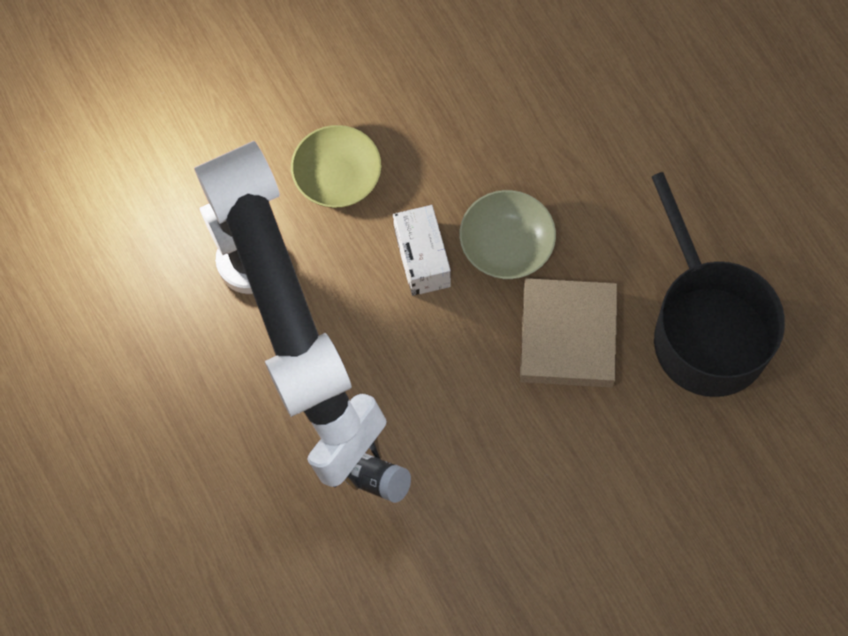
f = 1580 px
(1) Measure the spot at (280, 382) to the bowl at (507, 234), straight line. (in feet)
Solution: 2.4 feet
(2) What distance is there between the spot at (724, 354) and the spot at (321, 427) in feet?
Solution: 2.6 feet
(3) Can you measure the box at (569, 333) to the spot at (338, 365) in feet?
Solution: 2.0 feet
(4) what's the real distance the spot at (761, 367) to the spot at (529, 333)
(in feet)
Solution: 1.3 feet
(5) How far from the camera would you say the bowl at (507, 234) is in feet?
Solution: 8.9 feet
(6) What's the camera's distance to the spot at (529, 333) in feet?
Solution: 8.6 feet
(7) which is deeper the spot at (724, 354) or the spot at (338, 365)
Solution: The spot at (724, 354)
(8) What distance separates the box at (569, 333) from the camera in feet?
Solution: 8.6 feet
